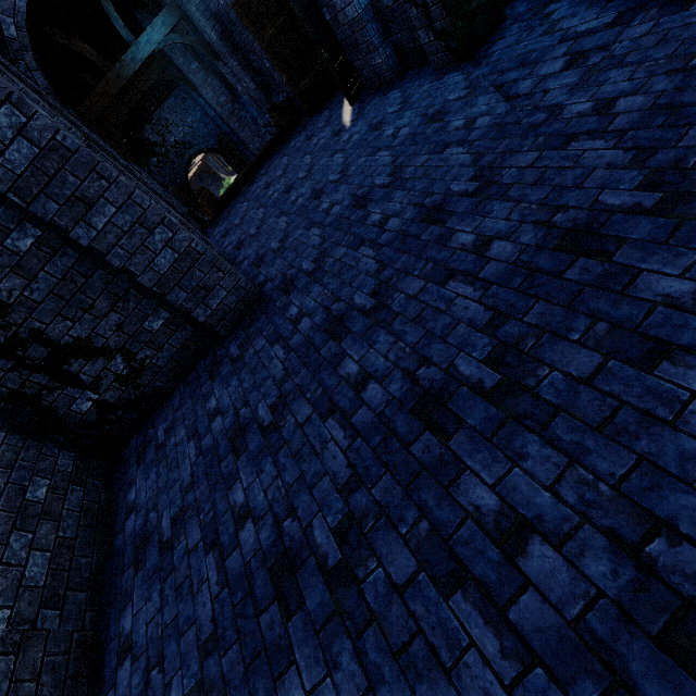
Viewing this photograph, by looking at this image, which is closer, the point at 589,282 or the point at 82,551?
the point at 589,282

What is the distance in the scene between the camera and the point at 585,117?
9.54 feet

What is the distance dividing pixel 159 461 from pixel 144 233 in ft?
8.98

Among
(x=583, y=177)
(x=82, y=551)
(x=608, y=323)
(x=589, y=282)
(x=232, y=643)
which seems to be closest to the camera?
(x=608, y=323)

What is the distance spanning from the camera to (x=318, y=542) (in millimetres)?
2334

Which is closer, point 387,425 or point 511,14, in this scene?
point 387,425

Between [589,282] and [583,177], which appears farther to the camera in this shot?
[583,177]

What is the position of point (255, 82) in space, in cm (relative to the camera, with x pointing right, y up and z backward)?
(-293, 837, -1095)

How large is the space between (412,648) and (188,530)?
93.7 inches

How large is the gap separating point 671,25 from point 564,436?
3640 mm

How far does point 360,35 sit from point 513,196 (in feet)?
17.4

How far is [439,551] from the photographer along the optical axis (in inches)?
72.9

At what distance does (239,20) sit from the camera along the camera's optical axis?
8.44m

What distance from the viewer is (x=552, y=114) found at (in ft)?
10.5

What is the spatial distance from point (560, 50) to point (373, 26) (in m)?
3.62

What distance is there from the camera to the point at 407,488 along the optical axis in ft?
7.05

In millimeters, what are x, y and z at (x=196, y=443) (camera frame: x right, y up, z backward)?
(-1739, -1091, -3988)

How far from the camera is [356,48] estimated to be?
20.9 ft

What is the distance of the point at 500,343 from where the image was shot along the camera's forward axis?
7.50 feet

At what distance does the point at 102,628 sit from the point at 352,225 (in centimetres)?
495

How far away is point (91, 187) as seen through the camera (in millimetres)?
3627

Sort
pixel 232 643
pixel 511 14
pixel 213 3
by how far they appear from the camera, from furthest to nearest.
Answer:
1. pixel 213 3
2. pixel 511 14
3. pixel 232 643

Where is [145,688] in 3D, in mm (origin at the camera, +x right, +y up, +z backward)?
(-1499, -2520, -2572)
